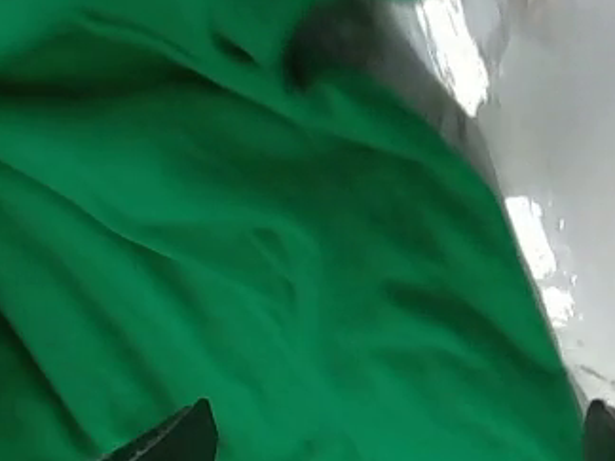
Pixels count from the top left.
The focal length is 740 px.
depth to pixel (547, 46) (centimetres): 15
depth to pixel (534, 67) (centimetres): 16
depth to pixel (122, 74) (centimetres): 20
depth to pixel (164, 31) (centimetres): 18
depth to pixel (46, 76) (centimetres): 21
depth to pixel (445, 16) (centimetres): 16
